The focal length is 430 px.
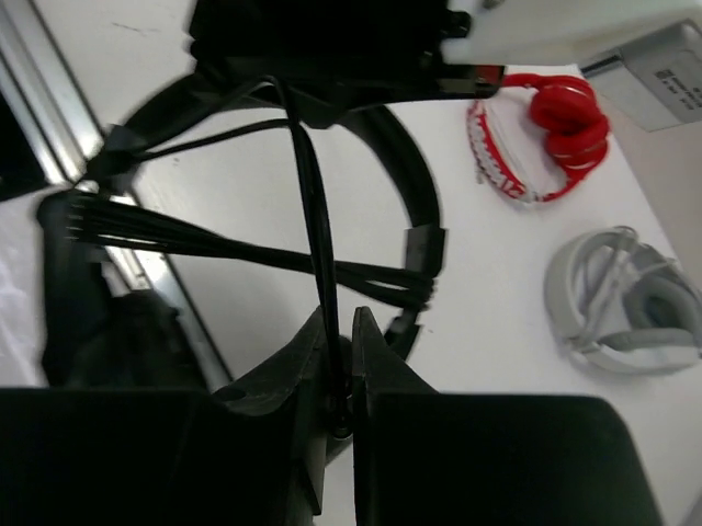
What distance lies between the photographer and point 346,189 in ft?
1.56

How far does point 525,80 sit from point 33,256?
59.5cm

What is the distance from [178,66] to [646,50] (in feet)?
1.45

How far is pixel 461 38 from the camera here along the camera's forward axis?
0.344 ft

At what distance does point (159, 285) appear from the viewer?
380 mm

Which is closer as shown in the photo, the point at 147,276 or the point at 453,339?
the point at 147,276

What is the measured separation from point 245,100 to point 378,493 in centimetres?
16.4

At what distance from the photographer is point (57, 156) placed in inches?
14.51

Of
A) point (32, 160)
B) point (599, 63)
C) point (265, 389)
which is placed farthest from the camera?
point (32, 160)

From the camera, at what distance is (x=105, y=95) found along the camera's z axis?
394mm

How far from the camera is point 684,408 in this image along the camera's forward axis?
63.5 cm

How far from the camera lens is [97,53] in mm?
398

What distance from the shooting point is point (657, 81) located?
0.319 feet

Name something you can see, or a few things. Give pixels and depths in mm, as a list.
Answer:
- small label (670, 75): 95 mm

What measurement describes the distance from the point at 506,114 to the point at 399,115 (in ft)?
0.59

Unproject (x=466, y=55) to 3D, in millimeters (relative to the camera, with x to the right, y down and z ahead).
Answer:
(26, -50, 105)

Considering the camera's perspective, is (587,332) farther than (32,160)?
Yes

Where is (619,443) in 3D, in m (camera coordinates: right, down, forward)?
(0.020, 0.014, 0.032)
